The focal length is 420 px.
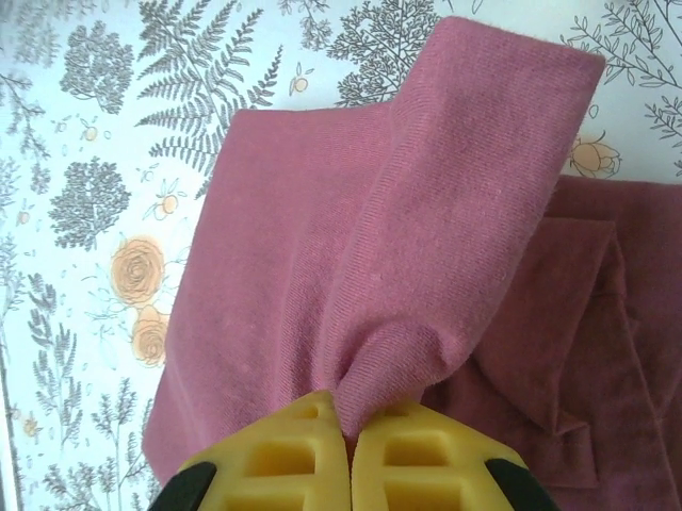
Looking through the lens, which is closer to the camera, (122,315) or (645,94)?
(645,94)

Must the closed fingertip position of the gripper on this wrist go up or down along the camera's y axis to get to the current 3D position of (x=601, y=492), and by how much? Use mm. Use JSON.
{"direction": "down", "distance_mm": 52}

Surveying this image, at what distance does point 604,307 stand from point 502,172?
116 mm

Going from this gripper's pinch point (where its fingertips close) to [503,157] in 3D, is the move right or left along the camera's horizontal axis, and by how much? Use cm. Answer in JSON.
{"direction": "right", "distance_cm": 2.8}

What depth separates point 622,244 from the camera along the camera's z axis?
16.2 centimetres

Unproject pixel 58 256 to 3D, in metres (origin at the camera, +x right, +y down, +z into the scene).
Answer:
(-0.179, 0.001, 0.258)

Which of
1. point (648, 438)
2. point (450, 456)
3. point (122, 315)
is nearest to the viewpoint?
point (450, 456)

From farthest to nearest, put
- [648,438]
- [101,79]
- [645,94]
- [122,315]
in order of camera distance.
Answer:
1. [101,79]
2. [122,315]
3. [645,94]
4. [648,438]

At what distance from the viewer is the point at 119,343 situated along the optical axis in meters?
0.24

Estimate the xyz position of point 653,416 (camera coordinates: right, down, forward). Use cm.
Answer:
(11.3, 5.9, 15.0)

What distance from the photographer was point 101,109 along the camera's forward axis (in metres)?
0.26

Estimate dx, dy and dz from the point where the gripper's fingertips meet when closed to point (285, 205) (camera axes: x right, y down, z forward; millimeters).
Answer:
(-25, -55, 75)

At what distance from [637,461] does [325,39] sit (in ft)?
0.77

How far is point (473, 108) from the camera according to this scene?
0.254 ft

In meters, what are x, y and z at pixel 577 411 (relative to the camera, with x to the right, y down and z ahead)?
(0.089, 0.060, 0.157)

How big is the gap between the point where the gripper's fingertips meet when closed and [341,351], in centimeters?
1.9

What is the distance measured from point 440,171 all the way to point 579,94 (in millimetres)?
29

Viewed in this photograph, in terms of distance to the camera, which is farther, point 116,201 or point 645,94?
point 116,201

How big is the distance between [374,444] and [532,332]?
0.381 ft

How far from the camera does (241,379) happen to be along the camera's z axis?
155 mm

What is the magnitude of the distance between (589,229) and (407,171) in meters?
0.12

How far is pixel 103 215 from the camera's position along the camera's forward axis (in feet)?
0.82

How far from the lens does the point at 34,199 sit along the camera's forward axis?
269 mm

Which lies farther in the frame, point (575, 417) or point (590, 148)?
point (590, 148)

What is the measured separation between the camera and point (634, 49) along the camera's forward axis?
17.8 centimetres

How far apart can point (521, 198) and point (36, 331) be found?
292mm

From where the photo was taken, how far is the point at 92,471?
0.758 ft
